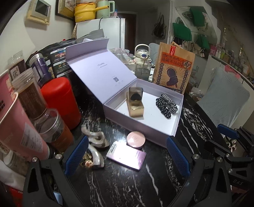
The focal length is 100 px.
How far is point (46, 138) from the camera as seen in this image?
0.505ft

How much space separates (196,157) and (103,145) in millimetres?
219

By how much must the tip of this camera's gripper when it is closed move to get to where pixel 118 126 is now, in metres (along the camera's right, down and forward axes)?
(-0.026, 0.025, 0.173)

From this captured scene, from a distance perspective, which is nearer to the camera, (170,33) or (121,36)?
(121,36)

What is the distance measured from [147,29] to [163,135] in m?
3.166

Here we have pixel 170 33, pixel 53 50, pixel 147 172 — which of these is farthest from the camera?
pixel 170 33

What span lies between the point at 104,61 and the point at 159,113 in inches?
11.70

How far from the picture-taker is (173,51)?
29.6cm

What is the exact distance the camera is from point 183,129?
0.294m

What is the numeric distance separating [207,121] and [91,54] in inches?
22.70

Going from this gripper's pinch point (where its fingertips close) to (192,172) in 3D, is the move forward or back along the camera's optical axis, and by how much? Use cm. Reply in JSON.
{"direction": "back", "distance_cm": 8.3}

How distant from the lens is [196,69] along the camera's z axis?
1.704 metres

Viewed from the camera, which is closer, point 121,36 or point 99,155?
point 99,155

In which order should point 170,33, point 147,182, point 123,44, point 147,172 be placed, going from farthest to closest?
point 170,33 > point 123,44 > point 147,172 > point 147,182

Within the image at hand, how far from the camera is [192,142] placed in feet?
0.833

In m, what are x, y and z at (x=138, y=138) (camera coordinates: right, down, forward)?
(0.033, 0.082, 0.250)

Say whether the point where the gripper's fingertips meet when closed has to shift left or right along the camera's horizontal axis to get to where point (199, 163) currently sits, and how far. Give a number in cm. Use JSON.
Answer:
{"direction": "right", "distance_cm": 5.9}

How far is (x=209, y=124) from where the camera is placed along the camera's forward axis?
304 mm

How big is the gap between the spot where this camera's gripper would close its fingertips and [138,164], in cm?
12.5

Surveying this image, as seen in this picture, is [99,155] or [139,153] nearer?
[99,155]

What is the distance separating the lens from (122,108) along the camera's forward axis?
35.9 centimetres

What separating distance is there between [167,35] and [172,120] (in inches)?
76.72

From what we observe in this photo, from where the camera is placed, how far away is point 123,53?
48.8 cm

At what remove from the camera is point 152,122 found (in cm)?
31.6

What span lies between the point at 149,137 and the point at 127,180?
0.430 feet

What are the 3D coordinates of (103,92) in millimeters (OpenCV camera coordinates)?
(-76, -51, 305)

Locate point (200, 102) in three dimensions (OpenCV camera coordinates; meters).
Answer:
(0.702, -0.046, 0.734)
